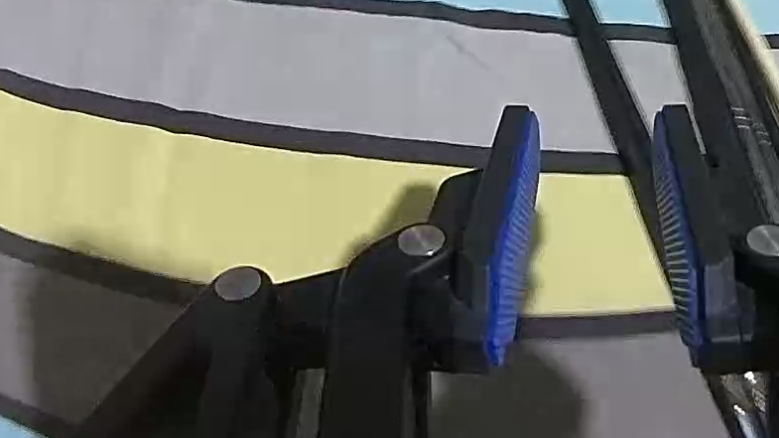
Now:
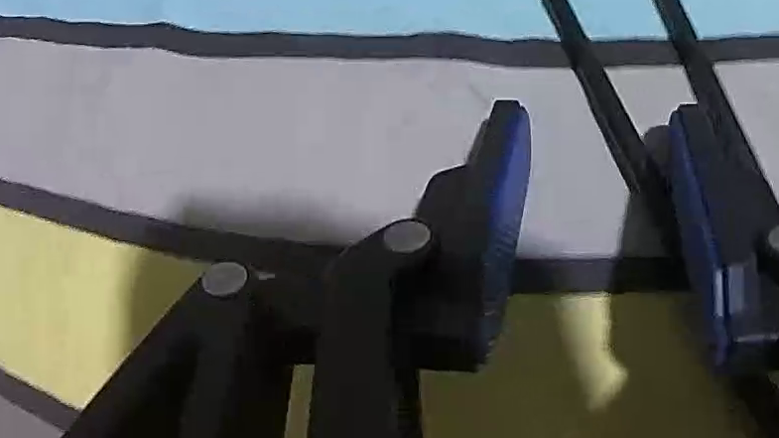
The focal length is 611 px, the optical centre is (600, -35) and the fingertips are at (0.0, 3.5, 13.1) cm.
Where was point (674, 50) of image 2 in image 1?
[571, 26]
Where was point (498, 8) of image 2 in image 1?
out of view
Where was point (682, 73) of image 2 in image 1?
[576, 43]
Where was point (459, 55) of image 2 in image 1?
[443, 17]
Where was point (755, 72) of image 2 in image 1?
[634, 48]
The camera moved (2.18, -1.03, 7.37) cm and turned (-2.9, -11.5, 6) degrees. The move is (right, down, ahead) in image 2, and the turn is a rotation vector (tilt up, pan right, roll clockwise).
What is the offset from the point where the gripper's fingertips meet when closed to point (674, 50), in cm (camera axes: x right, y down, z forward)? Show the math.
In image 1: (571, 26)
Lens distortion: small
With the camera's turn undone = (571, 26) rotated by (2.9, 11.5, -6) degrees = (699, -8)
Shift in y = -8 − 50 = -58 px
Pixels from centre = -8 − (-35) = 27 px
Depth = (focal length × move down − pixels from centre × move ahead) / shift = (611 × (-1.03) − 27 × 7.37) / (-58) = (-629.33 − 198.99) / (-58) = -828.32 / (-58) = 14.3 cm
Right of the camera = (x − centre x) × depth / focal length = (674 − 600) × 14.3 / 611 = 1.7 cm
Down from the camera = (y − centre y) × depth / focal length = (50 − (-35)) × 14.3 / 611 = 2.0 cm
Offset = (right, down, depth) − fingertips = (1.7, 2.0, 14.3) − (0.0, 3.5, 13.1) = (1.7, -1.5, 1.2) cm
Between the fingers? no
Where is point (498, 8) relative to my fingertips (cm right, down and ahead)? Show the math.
In image 1: out of view, so can't triangulate
Estimated depth ≈ 14.7 cm
Right of the camera = (x − centre x) × depth / focal length = (498 − 600) × 14.7 / 611 = -2.5 cm
Down from the camera = (y − centre y) × depth / focal length = (8 − (-35)) × 14.7 / 611 = 1.0 cm
Offset = (right, down, depth) − fingertips = (-2.5, 1.0, 14.7) − (0.0, 3.5, 13.1) = (-2.5, -2.5, 1.6) cm
Between the fingers? no
